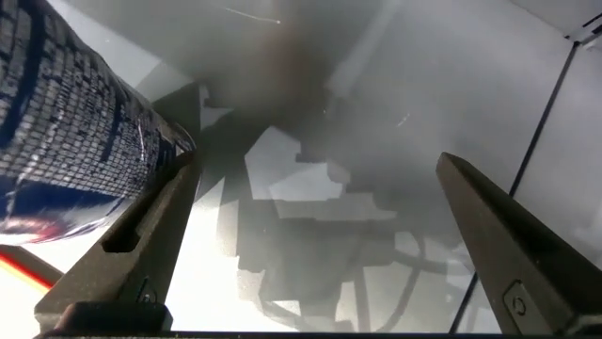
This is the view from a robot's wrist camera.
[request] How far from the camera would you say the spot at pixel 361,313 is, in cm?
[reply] 16.8 cm
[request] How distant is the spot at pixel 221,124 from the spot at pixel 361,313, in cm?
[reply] 13.5 cm
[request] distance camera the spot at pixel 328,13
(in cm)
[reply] 21.3 cm
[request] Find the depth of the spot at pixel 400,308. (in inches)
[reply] 6.7 in
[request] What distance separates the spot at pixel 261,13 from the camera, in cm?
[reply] 20.9 cm
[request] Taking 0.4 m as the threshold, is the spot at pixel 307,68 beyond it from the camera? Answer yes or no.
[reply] No
